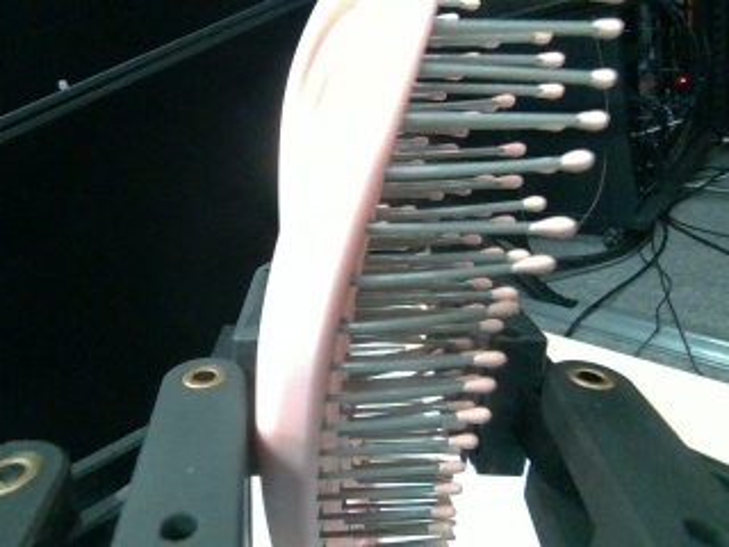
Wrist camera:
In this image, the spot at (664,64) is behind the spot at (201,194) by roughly 17in.
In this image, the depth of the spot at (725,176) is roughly 66in.
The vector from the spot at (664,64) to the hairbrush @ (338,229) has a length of 72in.
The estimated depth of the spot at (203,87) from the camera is 41in.
